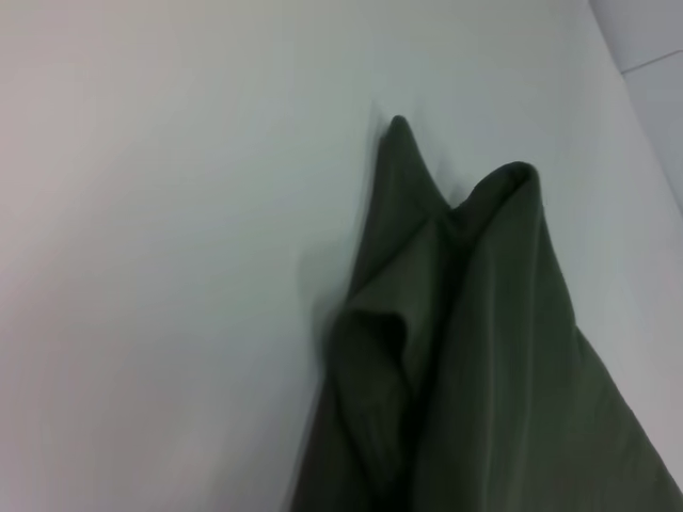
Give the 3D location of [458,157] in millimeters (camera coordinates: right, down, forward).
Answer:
(72, -60, 380)

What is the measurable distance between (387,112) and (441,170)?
0.051 meters

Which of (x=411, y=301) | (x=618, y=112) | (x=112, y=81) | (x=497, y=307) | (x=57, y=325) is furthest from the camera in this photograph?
(x=618, y=112)

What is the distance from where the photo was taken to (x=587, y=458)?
0.391 metres

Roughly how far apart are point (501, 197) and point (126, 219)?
0.729ft

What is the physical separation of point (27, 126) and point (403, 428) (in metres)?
0.163

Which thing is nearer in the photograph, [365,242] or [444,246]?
[365,242]

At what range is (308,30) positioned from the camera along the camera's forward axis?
0.920 ft

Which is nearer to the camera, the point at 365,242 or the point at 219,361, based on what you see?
the point at 219,361

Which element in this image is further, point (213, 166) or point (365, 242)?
point (365, 242)

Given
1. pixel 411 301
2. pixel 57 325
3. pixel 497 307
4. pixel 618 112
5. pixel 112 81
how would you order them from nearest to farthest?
1. pixel 57 325
2. pixel 112 81
3. pixel 411 301
4. pixel 497 307
5. pixel 618 112

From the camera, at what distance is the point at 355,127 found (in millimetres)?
293

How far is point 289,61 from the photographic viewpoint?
26.2 centimetres

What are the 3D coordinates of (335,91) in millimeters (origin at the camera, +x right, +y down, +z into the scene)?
(1, -74, 286)

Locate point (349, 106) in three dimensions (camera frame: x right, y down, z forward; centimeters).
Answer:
(0.7, -7.0, 29.3)

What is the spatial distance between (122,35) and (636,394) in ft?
1.742

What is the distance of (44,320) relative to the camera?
0.504ft

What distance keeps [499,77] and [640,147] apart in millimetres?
566

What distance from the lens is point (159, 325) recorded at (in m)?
0.179

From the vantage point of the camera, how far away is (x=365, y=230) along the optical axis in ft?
0.914

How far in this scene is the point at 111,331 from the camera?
6.57 inches

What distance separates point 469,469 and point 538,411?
0.403 feet

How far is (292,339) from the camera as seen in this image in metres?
0.223
